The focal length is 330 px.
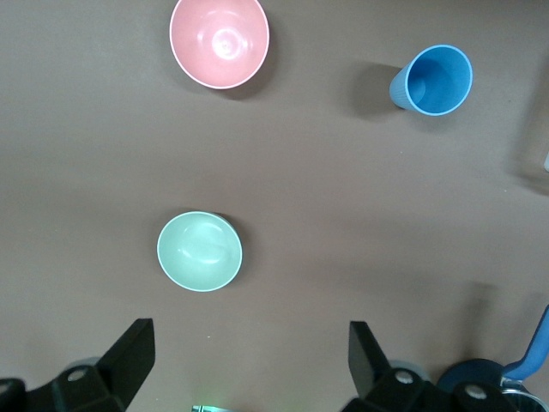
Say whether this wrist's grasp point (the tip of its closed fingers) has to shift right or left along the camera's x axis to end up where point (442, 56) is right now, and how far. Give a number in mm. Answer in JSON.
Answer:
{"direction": "right", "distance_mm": 222}

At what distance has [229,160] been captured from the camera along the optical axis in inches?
21.35

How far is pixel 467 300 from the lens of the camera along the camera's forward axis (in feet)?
1.957

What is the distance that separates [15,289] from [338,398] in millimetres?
648

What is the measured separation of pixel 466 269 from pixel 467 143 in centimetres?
22.1

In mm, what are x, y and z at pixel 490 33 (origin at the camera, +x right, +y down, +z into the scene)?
(316, -258, 487)

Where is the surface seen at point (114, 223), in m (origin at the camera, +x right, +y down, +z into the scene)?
(-0.281, 0.028, 0.573)

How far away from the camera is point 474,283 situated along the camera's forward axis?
58.8 centimetres

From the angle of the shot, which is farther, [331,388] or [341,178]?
[331,388]

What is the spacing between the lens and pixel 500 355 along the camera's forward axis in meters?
0.624

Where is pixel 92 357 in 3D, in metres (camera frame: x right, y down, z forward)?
(-0.360, 0.293, 0.642)

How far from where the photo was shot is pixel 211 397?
0.661m

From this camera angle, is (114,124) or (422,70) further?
(114,124)

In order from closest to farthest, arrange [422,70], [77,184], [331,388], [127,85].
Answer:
[422,70]
[127,85]
[77,184]
[331,388]

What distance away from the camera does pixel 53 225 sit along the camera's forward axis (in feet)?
1.887

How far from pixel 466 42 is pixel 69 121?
62.8 centimetres

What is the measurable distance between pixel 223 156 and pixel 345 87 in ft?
0.720

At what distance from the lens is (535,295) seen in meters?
0.592

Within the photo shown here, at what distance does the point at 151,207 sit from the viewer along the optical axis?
56.5 centimetres

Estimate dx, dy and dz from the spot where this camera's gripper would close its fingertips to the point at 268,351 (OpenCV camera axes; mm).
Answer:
(-6, 215, 468)

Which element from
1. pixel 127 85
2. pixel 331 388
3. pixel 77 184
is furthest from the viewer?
pixel 331 388

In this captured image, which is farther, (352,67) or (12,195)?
(12,195)

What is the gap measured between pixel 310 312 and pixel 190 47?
480mm

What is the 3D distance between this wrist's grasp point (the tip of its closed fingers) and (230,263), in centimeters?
40.7

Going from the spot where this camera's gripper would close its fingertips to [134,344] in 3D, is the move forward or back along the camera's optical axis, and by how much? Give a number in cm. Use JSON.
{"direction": "back", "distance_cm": 3.6}

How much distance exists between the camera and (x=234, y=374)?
64.6 cm

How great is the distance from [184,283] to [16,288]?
0.333 metres
